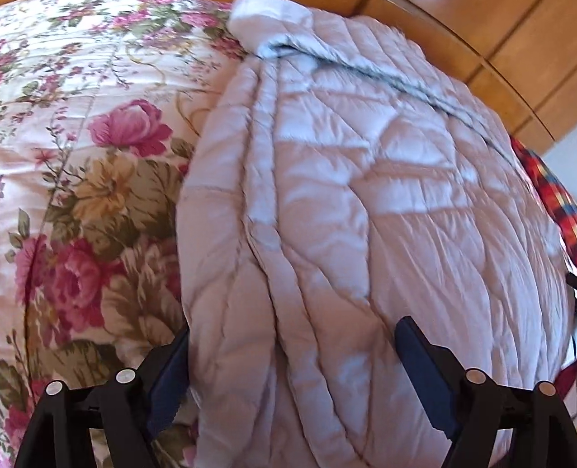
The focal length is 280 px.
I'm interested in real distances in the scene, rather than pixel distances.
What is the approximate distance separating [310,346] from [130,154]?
15.0 centimetres

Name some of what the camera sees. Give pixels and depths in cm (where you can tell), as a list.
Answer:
- red plaid cushion [560, 203]
- wooden wardrobe [460, 13]
- flowered bedspread [52, 171]
- pale pink quilted garment [369, 226]: 14.6 cm

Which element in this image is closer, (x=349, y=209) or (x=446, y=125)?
(x=349, y=209)

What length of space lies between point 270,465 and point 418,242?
5.33 inches

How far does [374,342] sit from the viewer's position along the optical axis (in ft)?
0.354

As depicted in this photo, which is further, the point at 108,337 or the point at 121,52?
the point at 121,52

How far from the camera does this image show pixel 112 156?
14.4 cm

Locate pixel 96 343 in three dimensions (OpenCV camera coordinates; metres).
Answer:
(-0.079, 0.043, 0.087)

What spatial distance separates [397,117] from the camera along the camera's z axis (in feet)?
0.786

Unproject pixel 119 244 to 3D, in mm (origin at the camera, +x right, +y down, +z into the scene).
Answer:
(-80, 4, 115)

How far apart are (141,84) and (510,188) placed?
41.4cm

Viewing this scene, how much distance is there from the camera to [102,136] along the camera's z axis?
15.4 cm

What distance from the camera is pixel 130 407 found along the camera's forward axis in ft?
0.181

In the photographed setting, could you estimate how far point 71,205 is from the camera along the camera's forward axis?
0.117m

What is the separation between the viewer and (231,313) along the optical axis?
0.330 ft

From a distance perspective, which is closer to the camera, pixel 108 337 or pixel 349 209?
pixel 108 337

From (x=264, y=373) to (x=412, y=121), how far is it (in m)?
0.262

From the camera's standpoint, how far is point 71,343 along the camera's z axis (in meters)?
0.083
